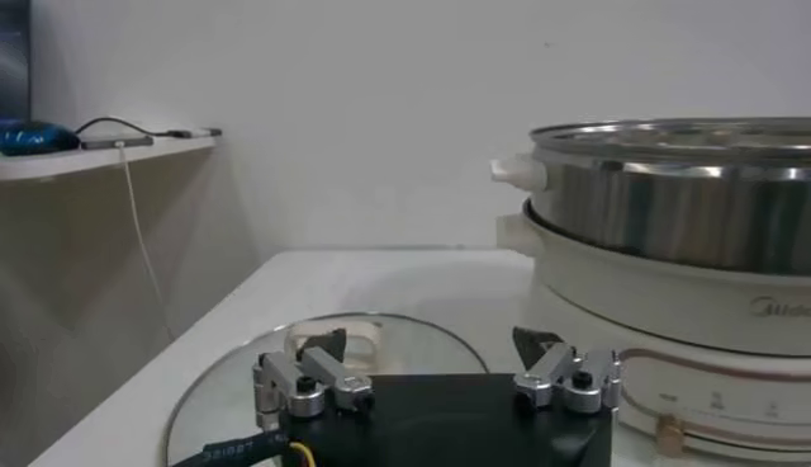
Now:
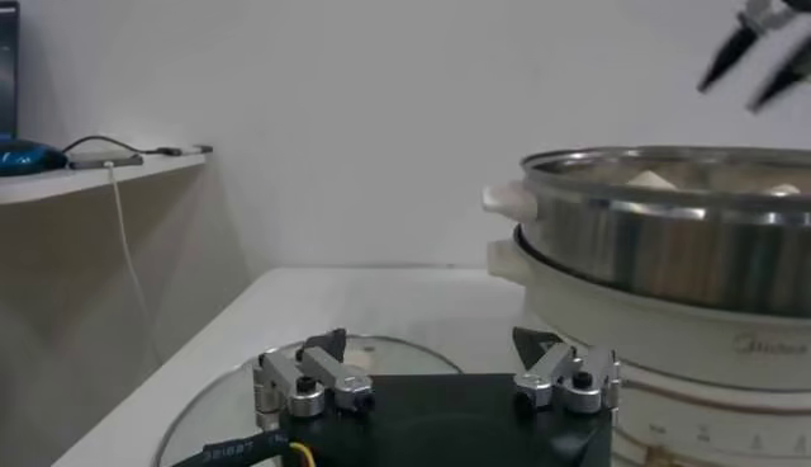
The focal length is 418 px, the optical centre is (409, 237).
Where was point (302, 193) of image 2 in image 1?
[310, 175]
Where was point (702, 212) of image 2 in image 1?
[718, 170]
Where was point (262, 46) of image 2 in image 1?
[270, 26]
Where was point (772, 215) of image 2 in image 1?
[793, 170]
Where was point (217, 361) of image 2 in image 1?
[227, 337]
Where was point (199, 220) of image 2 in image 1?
[209, 203]
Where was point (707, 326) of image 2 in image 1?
[723, 290]
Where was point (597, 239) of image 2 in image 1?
[608, 203]
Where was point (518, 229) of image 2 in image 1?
[528, 202]
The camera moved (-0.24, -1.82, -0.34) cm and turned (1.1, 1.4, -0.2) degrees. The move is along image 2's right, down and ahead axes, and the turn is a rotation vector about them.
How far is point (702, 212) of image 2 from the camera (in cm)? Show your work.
In image 1: (718, 170)
Lens distortion: small
With the camera's turn undone = (718, 170) rotated by (-1.1, -1.4, 0.2) degrees = (702, 180)
Parallax in y = 180 - 212 = -32 px
Pixels from centre = 180 - 237 = -57 px
Depth = (focal length × move down - pixels from centre × move ahead) / parallax = (418 × (-1.82) - (-57) × (-0.34)) / (-32) = (-760.76 - 19.38) / (-32) = -780.14 / (-32) = 24.4 cm
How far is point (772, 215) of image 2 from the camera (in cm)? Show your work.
In image 1: (793, 170)
Lens distortion: small
With the camera's turn undone = (793, 170) rotated by (-1.1, -1.4, 0.2) degrees = (774, 181)
Parallax in y = 181 - 215 = -34 px
Pixels from centre = 181 - 237 = -56 px
Depth = (focal length × move down - pixels from centre × move ahead) / parallax = (418 × (-1.82) - (-56) × (-0.34)) / (-34) = (-760.76 - 19.04) / (-34) = -779.8 / (-34) = 22.9 cm
